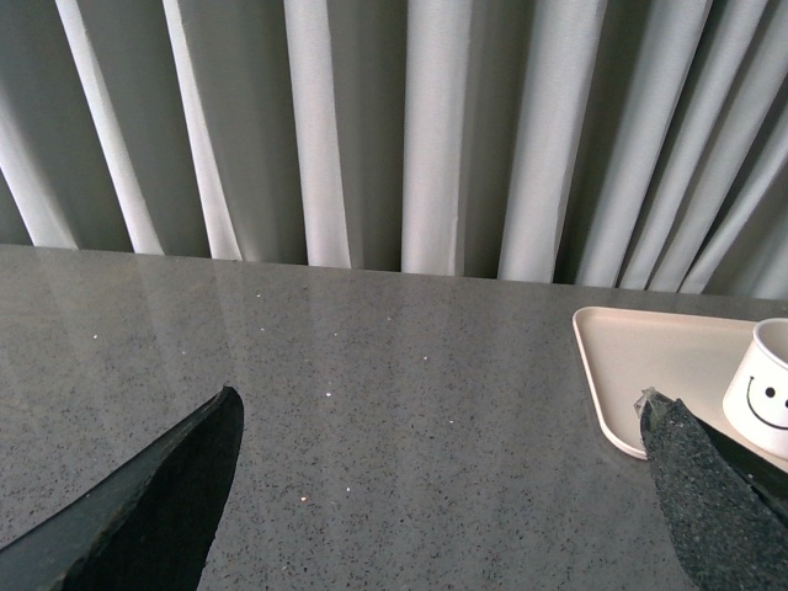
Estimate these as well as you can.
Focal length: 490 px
gripper tip distance to the mug: 17 in
